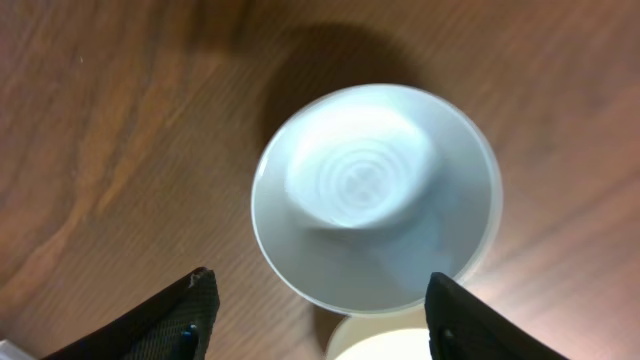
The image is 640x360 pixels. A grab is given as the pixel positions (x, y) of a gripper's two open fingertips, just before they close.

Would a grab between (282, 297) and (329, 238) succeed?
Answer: Yes

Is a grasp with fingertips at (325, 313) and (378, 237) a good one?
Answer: Yes

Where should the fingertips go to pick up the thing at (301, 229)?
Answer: [[314, 306], [375, 222]]

